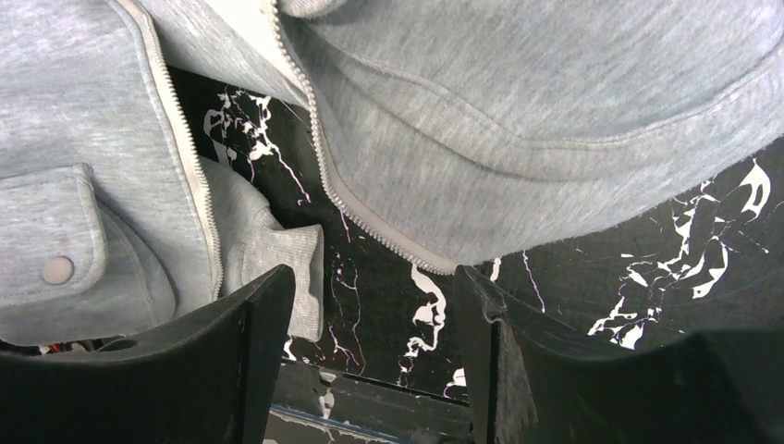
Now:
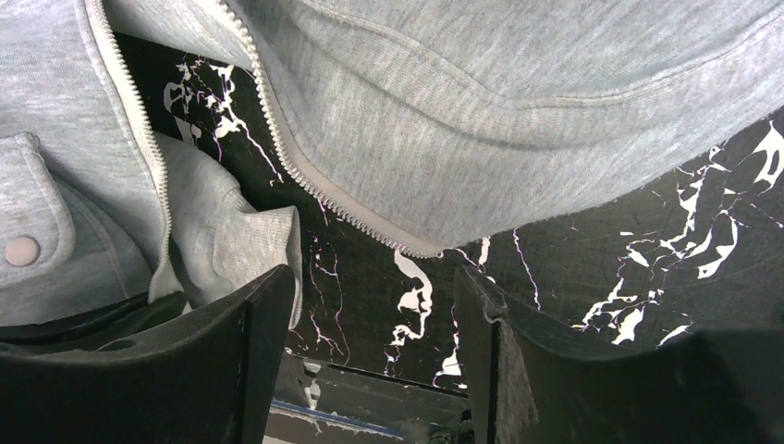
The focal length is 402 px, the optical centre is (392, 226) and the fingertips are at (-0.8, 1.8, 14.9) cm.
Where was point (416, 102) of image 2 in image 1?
[443, 139]
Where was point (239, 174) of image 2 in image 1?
[270, 193]
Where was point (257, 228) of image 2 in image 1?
[285, 244]
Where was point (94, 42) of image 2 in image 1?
[153, 82]
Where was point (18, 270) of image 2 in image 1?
[51, 288]
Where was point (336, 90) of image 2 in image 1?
[372, 125]
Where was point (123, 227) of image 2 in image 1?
[154, 251]
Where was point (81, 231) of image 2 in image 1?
[115, 254]
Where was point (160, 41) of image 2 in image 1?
[207, 74]
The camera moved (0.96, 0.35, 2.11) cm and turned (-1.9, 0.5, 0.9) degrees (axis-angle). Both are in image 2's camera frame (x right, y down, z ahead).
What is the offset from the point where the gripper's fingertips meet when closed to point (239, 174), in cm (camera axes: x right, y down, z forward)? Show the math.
Same point in image 1: (270, 193)
Lens distortion: small
With the camera's turn undone = (270, 193) rotated by (1.9, -0.5, -0.9) degrees = (265, 181)
Parallax in x = 265 - 239 = 26 px
Pixels from centre = 265 - 392 = -127 px
Depth = (focal length × move right - pixels from centre × move ahead) / parallax = (402 × 0.96 - (-127) × 2.11) / 26 = (385.92 - (-267.97)) / 26 = 653.89 / 26 = 25.1 cm
Right of the camera = (x - centre x) × depth / focal length = (239 - 392) × 25.1 / 402 = -9.6 cm
Down from the camera = (y - centre y) × depth / focal length = (174 - 226) × 25.1 / 402 = -3.2 cm
Offset = (right, down, depth) - fingertips = (-9.6, -3.2, 25.1) - (-0.8, 1.8, 14.9) = (-8.8, -5.0, 10.2) cm
If I closed now, would that point be between the fingertips? no
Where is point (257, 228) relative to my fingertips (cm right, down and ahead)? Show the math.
Same point in image 1: (285, 244)
Lens distortion: small
With the camera's turn undone = (285, 244) rotated by (1.9, -0.5, -0.9) degrees = (282, 232)
Parallax in x = 282 - 257 = 25 px
Pixels from centre = 282 - 392 = -110 px
Depth = (focal length × move right - pixels from centre × move ahead) / parallax = (402 × 0.96 - (-110) × 2.11) / 25 = (385.92 - (-232.1)) / 25 = 618.02 / 25 = 24.7 cm
Right of the camera = (x - centre x) × depth / focal length = (257 - 392) × 24.7 / 402 = -8.3 cm
Down from the camera = (y - centre y) × depth / focal length = (228 - 226) × 24.7 / 402 = 0.1 cm
Offset = (right, down, depth) - fingertips = (-8.3, 0.1, 24.7) - (-0.8, 1.8, 14.9) = (-7.5, -1.7, 9.8) cm
If I closed now, would that point be between the fingertips? no
